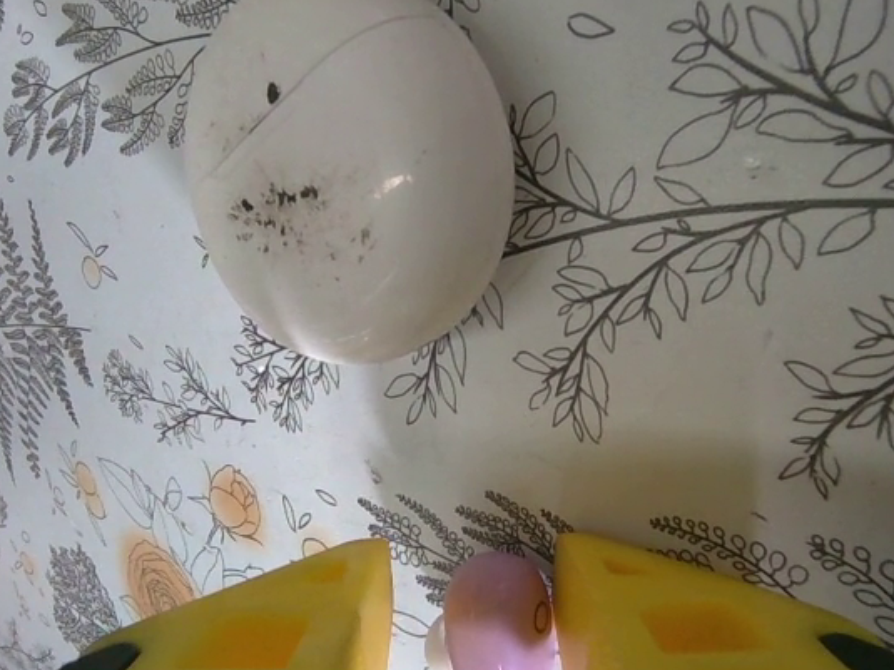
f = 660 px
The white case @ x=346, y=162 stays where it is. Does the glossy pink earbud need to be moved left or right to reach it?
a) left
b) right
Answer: a
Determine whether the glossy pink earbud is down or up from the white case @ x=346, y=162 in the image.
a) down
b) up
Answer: a
